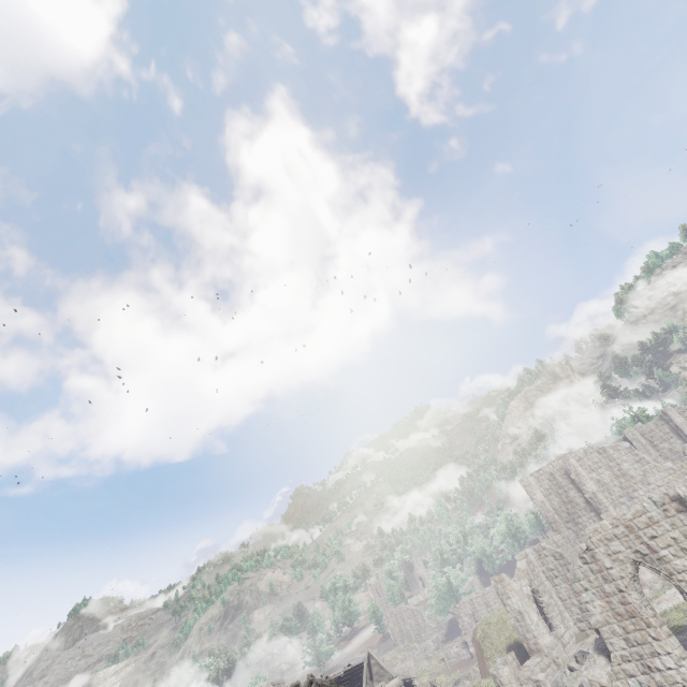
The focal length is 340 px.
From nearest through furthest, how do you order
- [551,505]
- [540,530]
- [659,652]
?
1. [659,652]
2. [551,505]
3. [540,530]

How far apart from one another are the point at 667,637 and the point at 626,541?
377 centimetres

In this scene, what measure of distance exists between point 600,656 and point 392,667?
208 ft

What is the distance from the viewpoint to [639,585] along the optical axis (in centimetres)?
1655

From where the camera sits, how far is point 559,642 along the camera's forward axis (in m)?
23.8

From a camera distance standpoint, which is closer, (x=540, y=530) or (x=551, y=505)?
(x=551, y=505)

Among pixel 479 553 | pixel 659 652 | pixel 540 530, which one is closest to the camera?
pixel 659 652

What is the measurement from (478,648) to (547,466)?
728 inches

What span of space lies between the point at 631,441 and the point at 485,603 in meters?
27.1

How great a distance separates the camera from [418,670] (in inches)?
1953

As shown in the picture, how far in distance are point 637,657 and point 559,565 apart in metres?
11.8

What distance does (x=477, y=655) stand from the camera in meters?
30.0

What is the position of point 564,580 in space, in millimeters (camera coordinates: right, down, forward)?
(17088, 18336, 26609)

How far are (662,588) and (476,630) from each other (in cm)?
1505

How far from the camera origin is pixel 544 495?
3719 centimetres

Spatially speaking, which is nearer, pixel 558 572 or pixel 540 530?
pixel 558 572

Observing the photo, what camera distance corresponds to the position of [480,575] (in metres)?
70.6

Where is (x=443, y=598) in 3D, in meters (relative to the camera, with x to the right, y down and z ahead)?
(17.18, 43.63, 58.78)

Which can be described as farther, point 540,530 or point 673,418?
point 540,530

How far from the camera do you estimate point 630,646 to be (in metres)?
16.2

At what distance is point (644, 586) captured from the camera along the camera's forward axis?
86.3 feet

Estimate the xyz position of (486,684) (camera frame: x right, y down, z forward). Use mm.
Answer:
(11316, 26913, 27125)

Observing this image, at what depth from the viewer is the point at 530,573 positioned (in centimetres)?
2706
